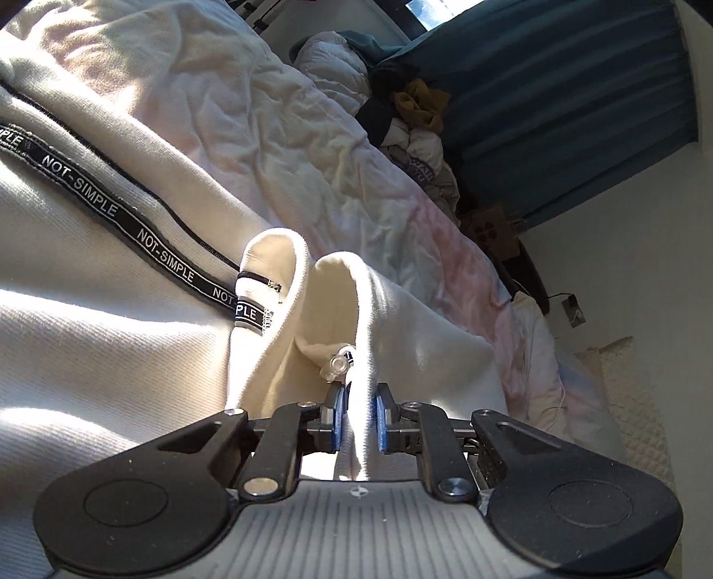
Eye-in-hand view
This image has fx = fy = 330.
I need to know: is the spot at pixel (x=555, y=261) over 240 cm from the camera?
No

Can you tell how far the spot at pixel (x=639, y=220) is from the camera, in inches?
About 55.3 in

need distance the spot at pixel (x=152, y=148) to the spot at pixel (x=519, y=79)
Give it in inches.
About 65.0 in

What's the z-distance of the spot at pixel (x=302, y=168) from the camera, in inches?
About 12.1 in

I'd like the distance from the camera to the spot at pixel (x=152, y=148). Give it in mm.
About 119 mm

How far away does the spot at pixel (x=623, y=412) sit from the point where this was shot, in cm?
About 109.4 cm

